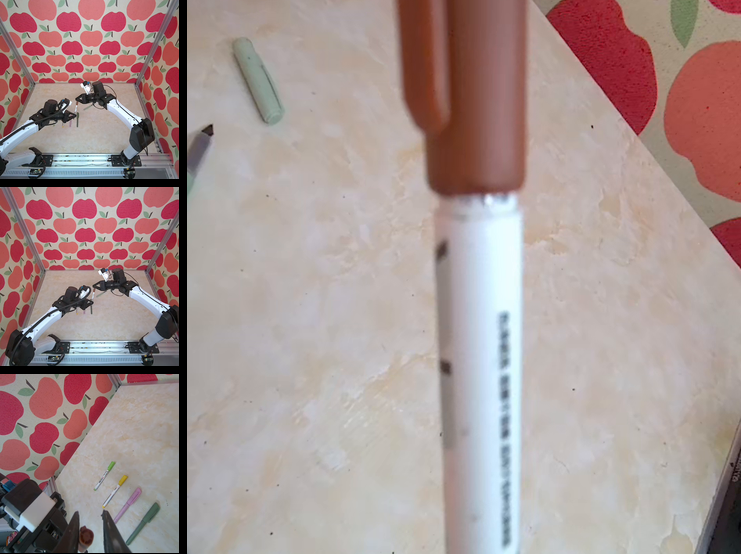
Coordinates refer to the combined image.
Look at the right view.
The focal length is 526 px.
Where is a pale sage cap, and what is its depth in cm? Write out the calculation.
Position in the image: (258, 80)
Opposite edges: (239, 37), (277, 123)
Span in the image = sqrt((277 - 239)^2 + (123 - 37)^2) = 94 px
Actual span: about 6.2 cm
Depth = focal length * actual span / span in the image = 526 * 6.2 / 94 = 34.7 cm
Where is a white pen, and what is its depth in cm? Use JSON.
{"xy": [479, 403], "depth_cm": 6.1}
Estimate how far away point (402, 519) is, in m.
0.293
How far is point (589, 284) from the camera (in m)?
0.466
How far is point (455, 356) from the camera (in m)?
0.060
